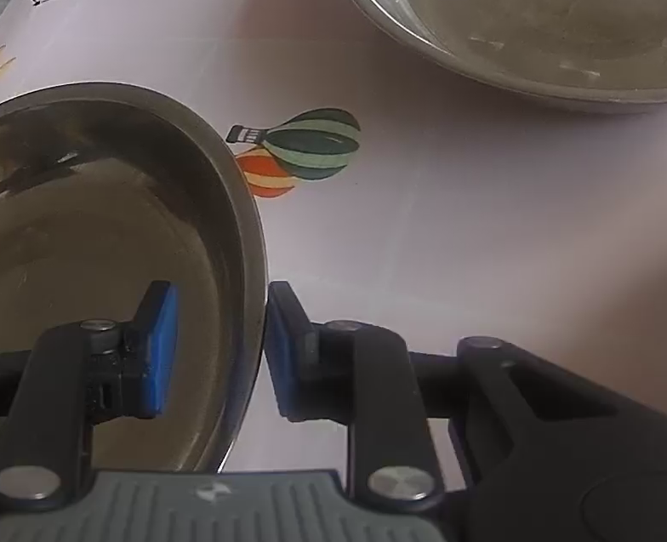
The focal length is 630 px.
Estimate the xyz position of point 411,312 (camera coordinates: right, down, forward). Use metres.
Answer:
(0.022, 0.012, 0.183)

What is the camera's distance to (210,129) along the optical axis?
17.3 centimetres

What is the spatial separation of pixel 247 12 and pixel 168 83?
0.049 m

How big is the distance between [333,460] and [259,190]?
3.83 inches

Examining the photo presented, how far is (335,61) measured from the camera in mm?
235

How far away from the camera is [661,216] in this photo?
0.571ft

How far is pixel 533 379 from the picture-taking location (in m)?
0.086

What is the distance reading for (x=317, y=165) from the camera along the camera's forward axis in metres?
0.215

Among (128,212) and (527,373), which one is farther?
(128,212)

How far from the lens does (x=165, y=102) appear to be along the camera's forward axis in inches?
7.07

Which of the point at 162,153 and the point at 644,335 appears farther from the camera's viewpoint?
the point at 162,153

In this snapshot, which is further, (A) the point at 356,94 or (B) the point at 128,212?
(A) the point at 356,94

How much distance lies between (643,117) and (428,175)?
7.7 cm

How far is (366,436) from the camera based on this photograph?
0.237ft

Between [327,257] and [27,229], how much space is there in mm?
103

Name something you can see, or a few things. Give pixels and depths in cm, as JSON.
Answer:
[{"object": "table", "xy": [460, 207], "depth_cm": 19.4}]

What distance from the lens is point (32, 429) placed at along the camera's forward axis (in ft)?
0.214

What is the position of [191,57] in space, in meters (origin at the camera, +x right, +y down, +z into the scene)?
(-0.060, -0.091, 0.256)
